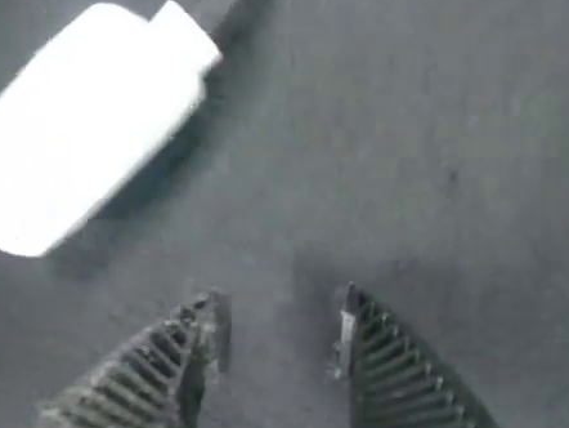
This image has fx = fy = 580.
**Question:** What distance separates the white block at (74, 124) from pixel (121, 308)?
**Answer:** 2.1 in.

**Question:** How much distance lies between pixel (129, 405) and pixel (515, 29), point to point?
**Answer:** 4.3 in.

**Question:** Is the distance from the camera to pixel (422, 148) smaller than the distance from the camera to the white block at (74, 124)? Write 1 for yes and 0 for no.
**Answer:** 0

